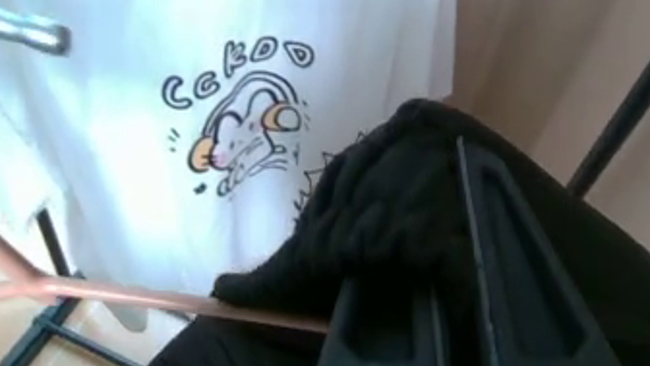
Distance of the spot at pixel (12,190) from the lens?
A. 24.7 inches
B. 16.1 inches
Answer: A. 24.7 inches
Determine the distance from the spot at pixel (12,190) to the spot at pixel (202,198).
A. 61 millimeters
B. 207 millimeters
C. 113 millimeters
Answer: B. 207 millimeters
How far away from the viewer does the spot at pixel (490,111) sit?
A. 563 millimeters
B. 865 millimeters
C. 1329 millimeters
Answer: B. 865 millimeters
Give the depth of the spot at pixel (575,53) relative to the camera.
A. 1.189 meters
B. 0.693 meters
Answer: B. 0.693 meters
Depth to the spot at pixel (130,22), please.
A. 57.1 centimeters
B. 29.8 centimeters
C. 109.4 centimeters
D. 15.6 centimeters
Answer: A. 57.1 centimeters
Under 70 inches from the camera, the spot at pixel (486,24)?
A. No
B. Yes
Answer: B. Yes
